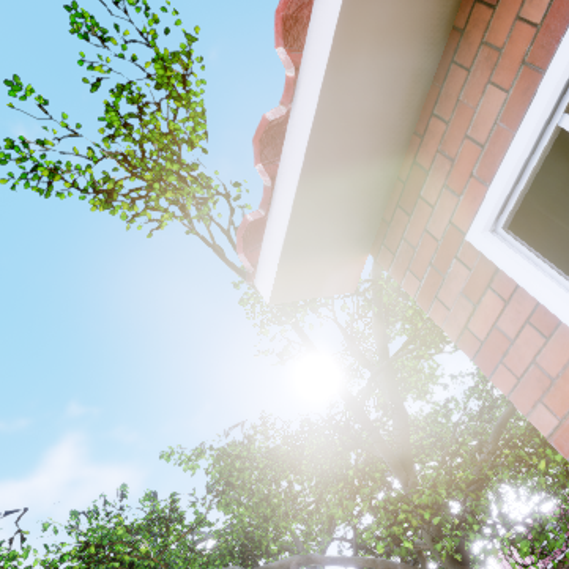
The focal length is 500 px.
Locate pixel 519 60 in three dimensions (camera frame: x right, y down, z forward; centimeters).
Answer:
(97, -92, 203)

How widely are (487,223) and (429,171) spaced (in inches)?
18.6

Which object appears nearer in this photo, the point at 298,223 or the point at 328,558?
the point at 298,223

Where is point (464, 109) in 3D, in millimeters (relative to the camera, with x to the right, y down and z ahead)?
(836, -803, 2300)

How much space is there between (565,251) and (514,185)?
367 mm

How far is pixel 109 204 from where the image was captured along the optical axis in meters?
9.51

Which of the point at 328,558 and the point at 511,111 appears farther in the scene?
the point at 328,558

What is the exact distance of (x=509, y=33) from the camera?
2058 mm

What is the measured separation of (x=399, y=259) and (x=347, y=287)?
46 cm

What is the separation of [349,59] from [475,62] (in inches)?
22.4

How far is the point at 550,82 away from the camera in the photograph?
189cm

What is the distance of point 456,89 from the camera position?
233 cm

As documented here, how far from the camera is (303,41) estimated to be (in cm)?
252

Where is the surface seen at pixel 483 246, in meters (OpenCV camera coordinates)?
(0.92, -0.17, 2.24)

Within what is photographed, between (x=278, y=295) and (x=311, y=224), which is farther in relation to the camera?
(x=278, y=295)

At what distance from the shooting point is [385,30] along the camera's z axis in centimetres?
219

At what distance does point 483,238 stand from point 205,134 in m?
7.44

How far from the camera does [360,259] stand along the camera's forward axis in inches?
119

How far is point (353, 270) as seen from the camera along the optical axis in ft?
10.0

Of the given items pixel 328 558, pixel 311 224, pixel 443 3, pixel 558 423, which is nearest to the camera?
pixel 558 423

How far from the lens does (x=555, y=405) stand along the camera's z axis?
6.55 feet

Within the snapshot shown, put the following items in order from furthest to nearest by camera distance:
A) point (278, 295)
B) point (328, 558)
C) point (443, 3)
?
point (328, 558), point (278, 295), point (443, 3)

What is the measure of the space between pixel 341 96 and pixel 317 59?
0.59ft
